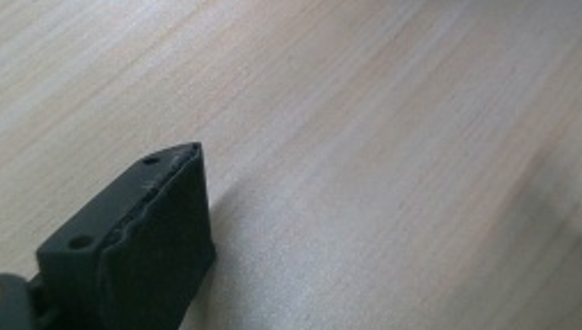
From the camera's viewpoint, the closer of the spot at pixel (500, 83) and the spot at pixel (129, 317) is the spot at pixel (129, 317).
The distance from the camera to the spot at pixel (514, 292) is 98 millimetres.
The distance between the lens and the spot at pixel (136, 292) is 69 millimetres.
